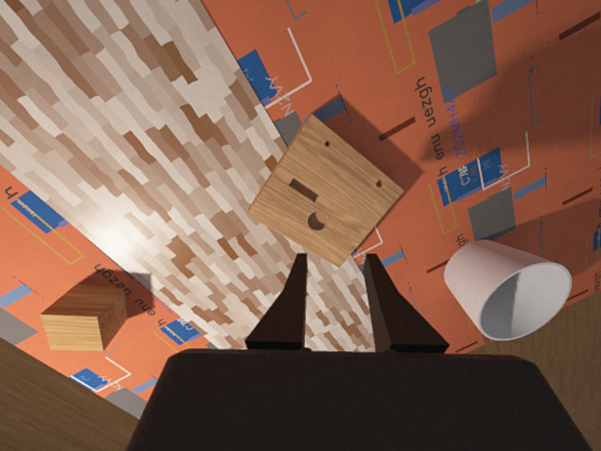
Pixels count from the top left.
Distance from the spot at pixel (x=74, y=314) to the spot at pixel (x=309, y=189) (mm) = 233 mm
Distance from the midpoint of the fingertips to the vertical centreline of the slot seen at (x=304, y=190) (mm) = 32 mm
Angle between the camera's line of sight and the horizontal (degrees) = 67°
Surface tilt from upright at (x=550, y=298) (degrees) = 7°
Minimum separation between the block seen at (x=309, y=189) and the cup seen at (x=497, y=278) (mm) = 119 mm
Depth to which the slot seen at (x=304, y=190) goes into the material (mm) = 8 mm
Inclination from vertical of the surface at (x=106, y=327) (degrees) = 0°
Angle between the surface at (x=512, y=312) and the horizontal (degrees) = 82°
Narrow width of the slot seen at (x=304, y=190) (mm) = 8 mm
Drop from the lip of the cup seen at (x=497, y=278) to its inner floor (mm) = 64 mm
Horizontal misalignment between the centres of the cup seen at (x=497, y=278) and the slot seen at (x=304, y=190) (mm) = 244 mm
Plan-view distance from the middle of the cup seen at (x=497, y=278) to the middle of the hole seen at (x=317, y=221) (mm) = 220 mm
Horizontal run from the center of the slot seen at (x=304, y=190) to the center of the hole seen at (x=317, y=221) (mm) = 32 mm
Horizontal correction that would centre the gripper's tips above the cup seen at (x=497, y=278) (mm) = 220 mm
